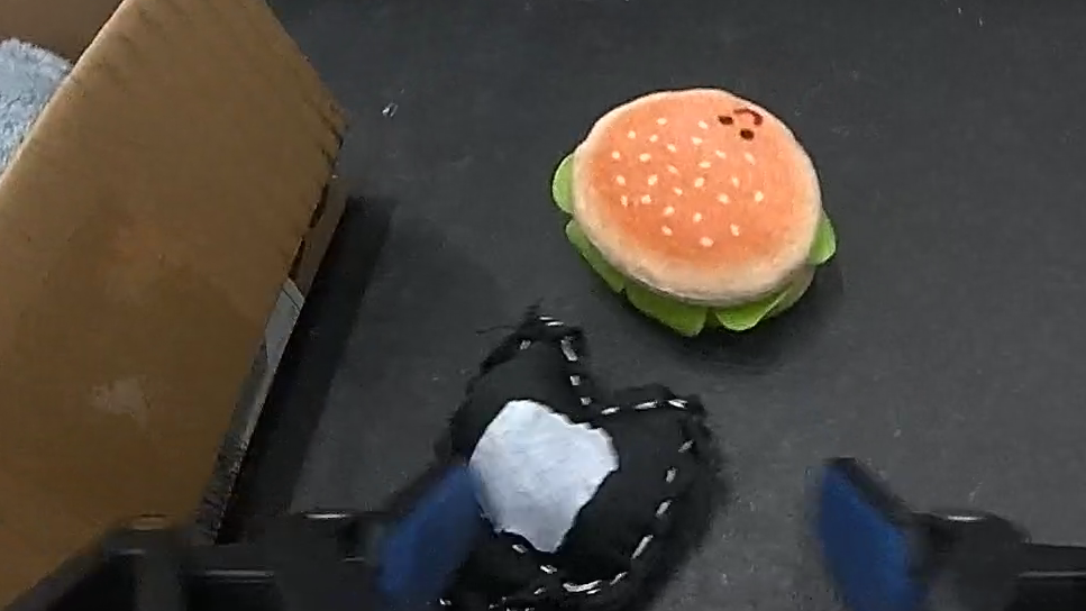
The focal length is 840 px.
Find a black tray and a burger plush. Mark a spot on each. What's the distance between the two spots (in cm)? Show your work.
Black tray: pixel (1070, 315), depth: about 16.5 cm
Burger plush: pixel (690, 198), depth: about 16.9 cm
Difference in the image plane: about 8.7 cm
Depth difference = 16.9 - 16.5 = 0.4 cm
Straight-line distance = sqrt(difference in the image plane^2 + depth difference^2) = sqrt(8.7^2 + 0.4^2) = 8.7 cm
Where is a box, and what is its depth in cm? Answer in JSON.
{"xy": [60, 391], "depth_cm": 12.3}
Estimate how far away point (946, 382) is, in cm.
16.3
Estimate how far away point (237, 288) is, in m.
0.169
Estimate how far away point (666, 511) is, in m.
0.148
